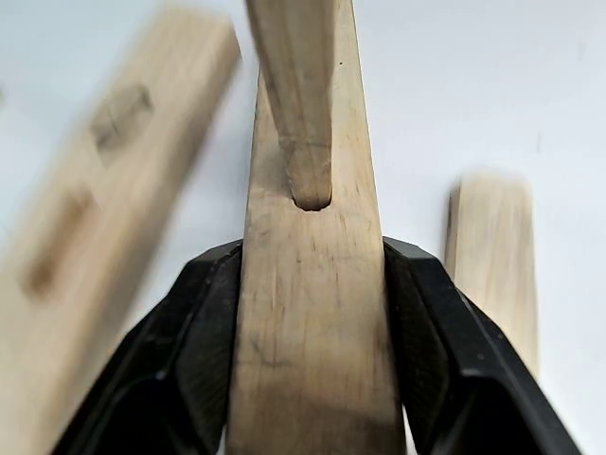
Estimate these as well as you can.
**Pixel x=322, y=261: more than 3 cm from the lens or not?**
Yes.

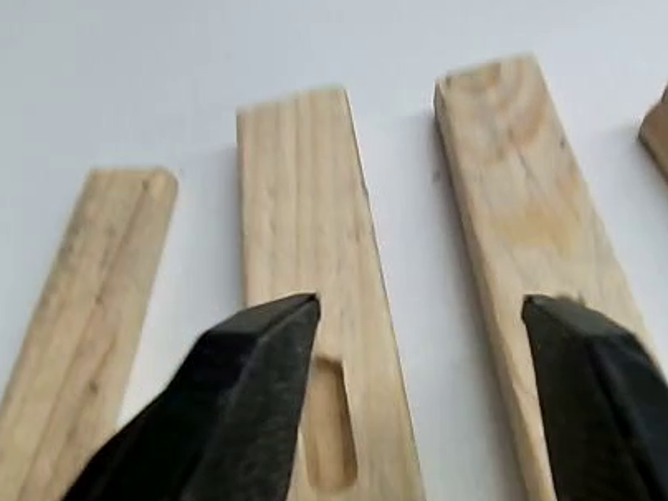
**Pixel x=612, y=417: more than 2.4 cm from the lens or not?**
Yes.

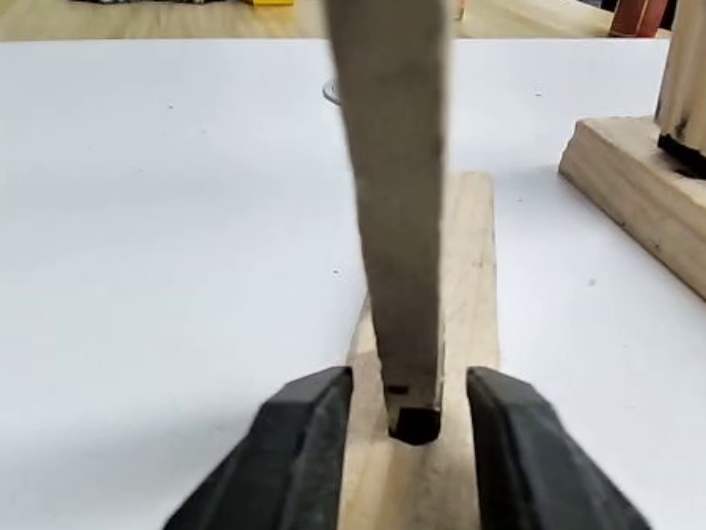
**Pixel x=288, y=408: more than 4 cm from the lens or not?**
Yes.

